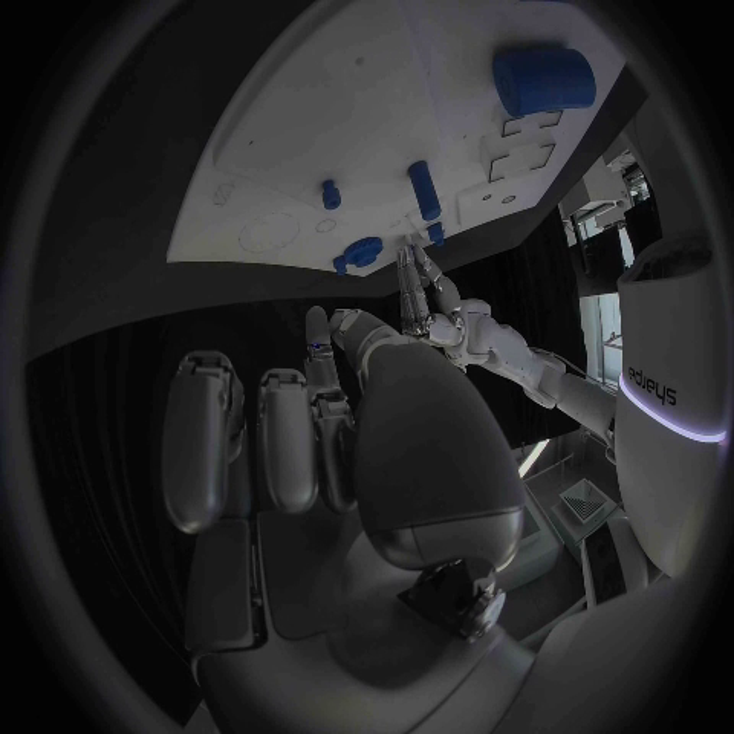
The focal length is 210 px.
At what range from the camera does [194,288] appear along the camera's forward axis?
0.645 feet

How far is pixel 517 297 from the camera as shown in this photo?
44.68 inches

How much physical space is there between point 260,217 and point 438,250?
40.2cm

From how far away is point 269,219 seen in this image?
0.513 ft

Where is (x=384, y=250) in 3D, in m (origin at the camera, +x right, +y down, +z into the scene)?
(0.041, -0.162, 0.336)

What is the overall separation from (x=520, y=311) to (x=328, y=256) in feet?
4.746

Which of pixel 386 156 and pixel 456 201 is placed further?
pixel 456 201

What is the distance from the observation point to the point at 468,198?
0.678 ft

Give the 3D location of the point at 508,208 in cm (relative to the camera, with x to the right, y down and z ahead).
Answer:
(24.8, -21.1, 25.5)

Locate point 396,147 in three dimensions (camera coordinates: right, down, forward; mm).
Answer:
(24, -118, 108)

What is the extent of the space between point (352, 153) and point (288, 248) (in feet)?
0.457

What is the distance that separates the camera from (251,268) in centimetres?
22.6

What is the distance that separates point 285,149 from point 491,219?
1.232 feet

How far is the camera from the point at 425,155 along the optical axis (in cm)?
12.0

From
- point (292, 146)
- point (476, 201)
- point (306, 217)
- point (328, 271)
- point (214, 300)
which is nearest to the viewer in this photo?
point (292, 146)

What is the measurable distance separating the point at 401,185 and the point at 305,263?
0.554ft

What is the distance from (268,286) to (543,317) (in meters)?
1.604

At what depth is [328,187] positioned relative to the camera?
12.3 centimetres

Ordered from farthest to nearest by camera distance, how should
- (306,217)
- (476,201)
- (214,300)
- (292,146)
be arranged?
1. (214,300)
2. (476,201)
3. (306,217)
4. (292,146)

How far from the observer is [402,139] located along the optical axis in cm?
10.3

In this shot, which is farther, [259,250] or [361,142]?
[259,250]

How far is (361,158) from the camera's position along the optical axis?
0.367 feet

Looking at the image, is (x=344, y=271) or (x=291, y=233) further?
(x=344, y=271)
